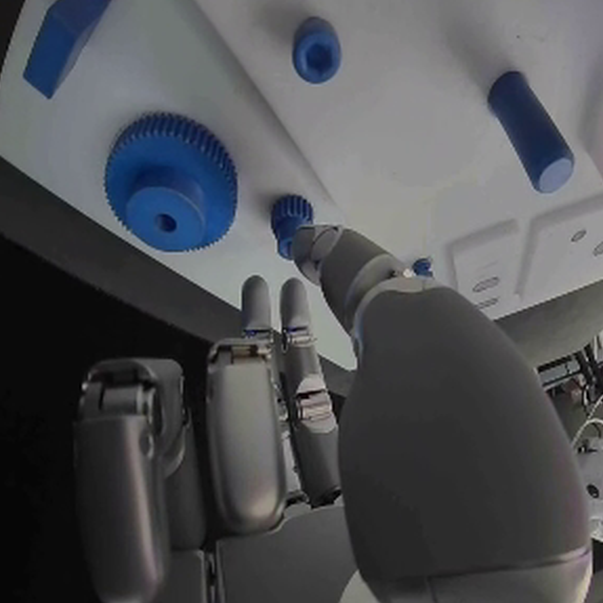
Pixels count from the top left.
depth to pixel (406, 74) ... 8.0 cm
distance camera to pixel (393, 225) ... 15.2 cm
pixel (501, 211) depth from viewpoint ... 14.3 cm
